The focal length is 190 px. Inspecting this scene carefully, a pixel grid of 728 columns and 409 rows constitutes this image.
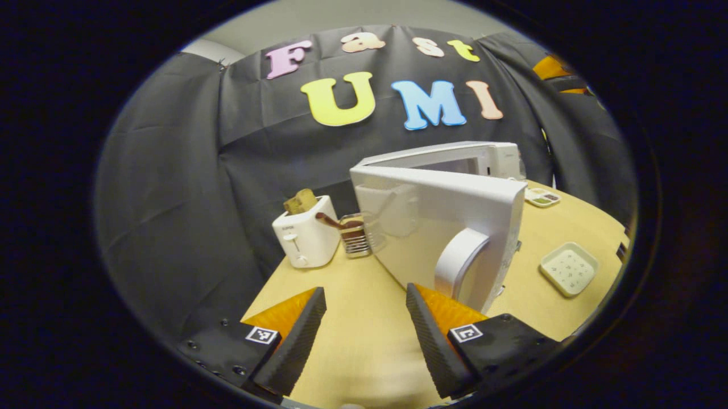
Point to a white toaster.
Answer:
(304, 236)

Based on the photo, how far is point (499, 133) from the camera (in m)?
0.77

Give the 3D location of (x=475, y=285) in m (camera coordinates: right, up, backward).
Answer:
(0.095, -0.075, -0.118)

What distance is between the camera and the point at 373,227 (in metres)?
0.37

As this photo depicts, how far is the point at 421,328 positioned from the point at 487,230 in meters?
0.09

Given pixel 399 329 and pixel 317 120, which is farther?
pixel 317 120

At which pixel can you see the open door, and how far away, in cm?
(443, 227), 15.0 cm

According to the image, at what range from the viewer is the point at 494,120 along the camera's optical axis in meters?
0.74

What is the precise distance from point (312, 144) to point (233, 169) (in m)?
0.42

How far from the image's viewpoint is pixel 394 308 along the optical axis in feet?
0.95

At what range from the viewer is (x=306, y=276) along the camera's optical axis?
0.44m

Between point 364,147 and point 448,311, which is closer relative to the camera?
point 448,311

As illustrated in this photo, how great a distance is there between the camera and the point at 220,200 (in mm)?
641

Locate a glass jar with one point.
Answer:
[355, 233]

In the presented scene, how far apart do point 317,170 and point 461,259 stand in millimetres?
753

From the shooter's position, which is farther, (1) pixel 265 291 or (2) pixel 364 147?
(2) pixel 364 147

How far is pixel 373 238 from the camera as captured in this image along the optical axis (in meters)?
0.41

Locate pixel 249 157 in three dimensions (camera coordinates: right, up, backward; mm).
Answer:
(-535, 271, -710)

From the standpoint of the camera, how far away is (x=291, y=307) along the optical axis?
10.1 cm

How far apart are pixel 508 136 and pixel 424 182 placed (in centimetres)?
115.0

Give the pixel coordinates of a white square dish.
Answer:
(569, 266)
